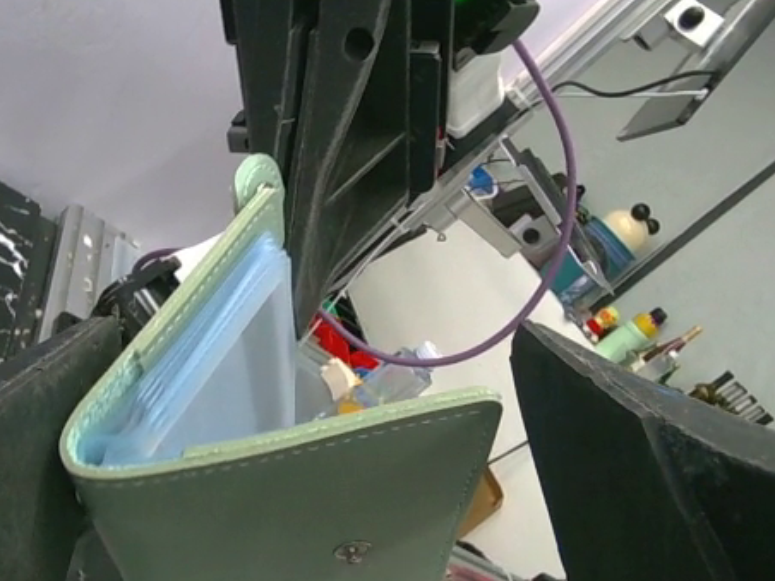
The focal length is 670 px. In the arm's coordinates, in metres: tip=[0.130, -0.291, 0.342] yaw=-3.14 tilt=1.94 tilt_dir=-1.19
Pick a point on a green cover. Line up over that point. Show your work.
Green cover: at (285, 535)
Where the gripper would land: (242, 404)
Offset right in the image ≈ 0.009 m
Offset up in the image ≈ -0.042 m
Image right, in the arm's axes = (cos(yaw), sin(yaw)) = (cos(-3.14), sin(-3.14)) = (-1.000, -0.002)
Image up, in the arm's axes = (-sin(yaw), cos(yaw)) = (0.002, -1.000)
Move = offset right × image right + offset up × image up = 0.009 × (-1.000, -0.002) + (-0.042) × (0.002, -1.000) = (-0.009, 0.042) m
New position = tip + move = (0.130, -0.291) + (-0.009, 0.042) = (0.121, -0.249) m
Length of the move = √((-0.009)² + 0.042²) = 0.043 m
Lined up before moving (within 0.02 m)? 0.043 ≥ 0.02, so no
